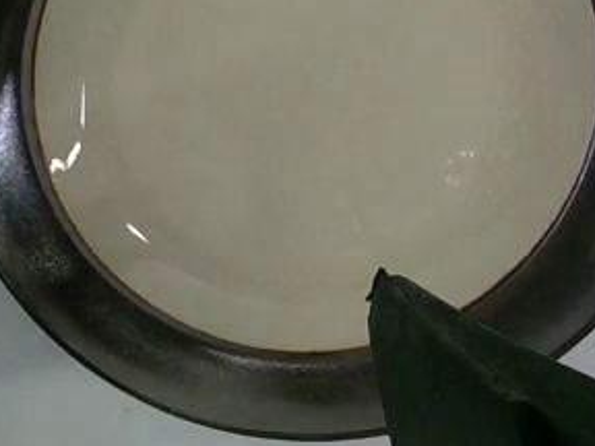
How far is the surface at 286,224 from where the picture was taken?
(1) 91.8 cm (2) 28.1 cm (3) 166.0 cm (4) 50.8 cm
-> 2
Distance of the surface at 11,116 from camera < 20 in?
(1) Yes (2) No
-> 1
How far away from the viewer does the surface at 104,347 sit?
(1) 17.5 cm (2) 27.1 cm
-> 2
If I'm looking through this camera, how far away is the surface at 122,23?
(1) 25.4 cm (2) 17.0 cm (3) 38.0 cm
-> 1
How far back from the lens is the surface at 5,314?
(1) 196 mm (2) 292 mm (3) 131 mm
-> 2
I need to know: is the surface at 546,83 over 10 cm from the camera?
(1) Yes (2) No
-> 1
